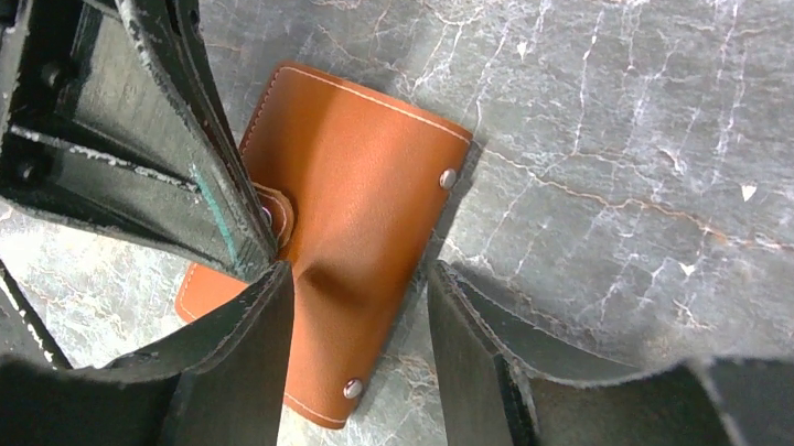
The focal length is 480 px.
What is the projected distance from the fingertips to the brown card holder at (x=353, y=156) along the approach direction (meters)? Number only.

0.030

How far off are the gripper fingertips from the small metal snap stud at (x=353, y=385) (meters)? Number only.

0.038

